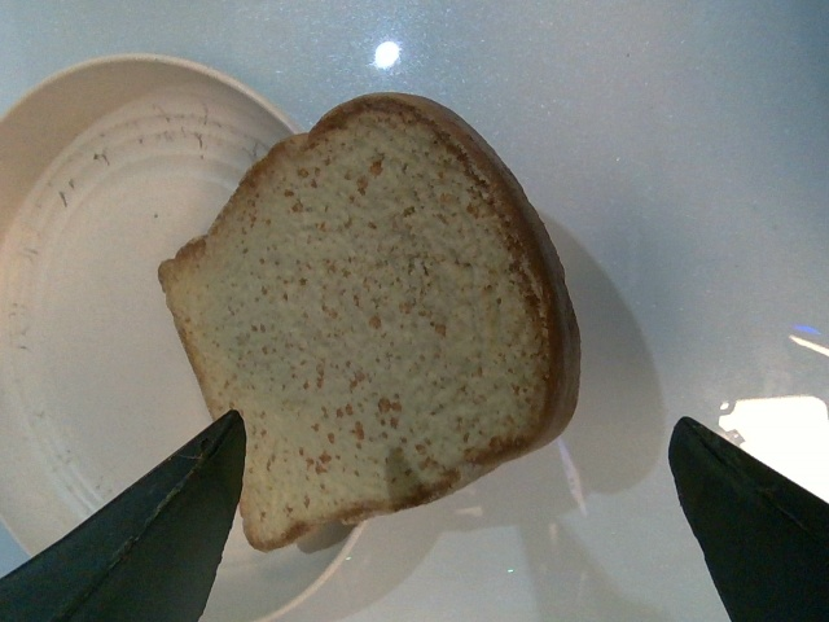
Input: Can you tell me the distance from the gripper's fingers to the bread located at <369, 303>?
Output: Something like 4.9 cm.
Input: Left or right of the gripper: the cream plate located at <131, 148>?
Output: That's left.
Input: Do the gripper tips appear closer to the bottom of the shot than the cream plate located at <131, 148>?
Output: Yes.
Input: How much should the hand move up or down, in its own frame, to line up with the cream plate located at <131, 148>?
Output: Move the gripper 2.3 cm up.
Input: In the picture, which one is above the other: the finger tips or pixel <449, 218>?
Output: Pixel <449, 218> appears above the finger tips in the picture.
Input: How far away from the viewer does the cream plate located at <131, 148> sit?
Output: 21.6 cm, roughly.
